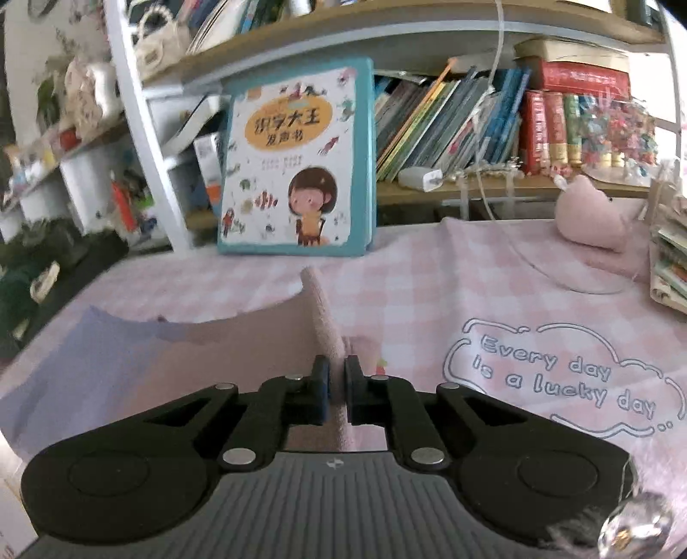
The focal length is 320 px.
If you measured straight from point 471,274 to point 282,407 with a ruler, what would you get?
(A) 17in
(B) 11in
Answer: (B) 11in
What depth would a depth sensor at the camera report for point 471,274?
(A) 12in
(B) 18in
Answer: (A) 12in
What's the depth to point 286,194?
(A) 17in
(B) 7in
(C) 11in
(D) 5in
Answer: (A) 17in
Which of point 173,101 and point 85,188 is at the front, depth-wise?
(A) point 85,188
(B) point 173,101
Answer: (B) point 173,101
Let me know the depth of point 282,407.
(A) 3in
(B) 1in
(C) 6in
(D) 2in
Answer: (A) 3in
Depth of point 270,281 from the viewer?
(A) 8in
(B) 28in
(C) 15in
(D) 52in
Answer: (C) 15in
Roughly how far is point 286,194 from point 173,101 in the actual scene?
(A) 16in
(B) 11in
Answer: (A) 16in
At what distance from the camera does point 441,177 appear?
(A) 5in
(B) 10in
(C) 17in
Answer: (C) 17in
